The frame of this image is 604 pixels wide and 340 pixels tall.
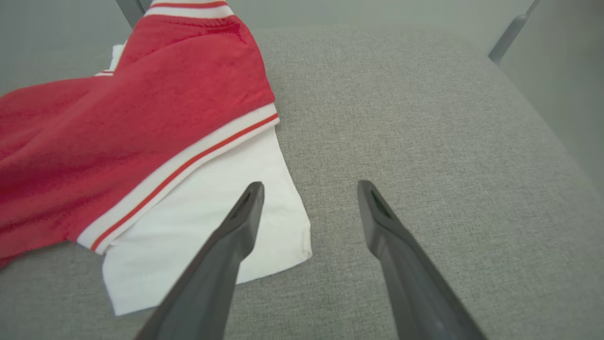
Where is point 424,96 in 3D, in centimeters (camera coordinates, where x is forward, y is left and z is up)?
(24.2, -12.8, 7.5)

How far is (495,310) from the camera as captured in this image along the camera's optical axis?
0.478 feet

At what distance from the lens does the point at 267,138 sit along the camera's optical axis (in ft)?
0.656

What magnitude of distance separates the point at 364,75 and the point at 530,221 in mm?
197

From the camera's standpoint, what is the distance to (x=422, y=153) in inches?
7.96

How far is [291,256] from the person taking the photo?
0.506 ft

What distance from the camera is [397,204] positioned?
177 millimetres

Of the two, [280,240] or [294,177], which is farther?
[294,177]

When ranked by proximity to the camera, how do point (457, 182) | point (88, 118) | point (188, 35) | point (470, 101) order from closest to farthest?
point (88, 118)
point (188, 35)
point (457, 182)
point (470, 101)

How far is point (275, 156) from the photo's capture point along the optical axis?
19.1cm

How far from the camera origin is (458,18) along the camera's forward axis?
60.8 cm

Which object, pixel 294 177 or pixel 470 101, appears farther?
pixel 470 101

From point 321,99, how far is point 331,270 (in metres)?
0.156

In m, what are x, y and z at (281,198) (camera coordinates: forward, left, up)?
(0.173, 0.015, -0.022)

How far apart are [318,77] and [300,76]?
1.9cm

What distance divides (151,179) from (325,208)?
124 mm

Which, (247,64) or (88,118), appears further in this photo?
(247,64)

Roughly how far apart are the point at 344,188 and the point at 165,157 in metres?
0.132

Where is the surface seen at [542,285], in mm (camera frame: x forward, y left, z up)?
(154, -167, -81)

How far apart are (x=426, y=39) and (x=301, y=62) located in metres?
0.182

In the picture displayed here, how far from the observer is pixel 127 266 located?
0.135m

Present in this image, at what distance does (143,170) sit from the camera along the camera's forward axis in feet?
0.515

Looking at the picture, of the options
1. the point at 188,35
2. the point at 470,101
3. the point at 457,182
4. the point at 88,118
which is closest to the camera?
the point at 88,118
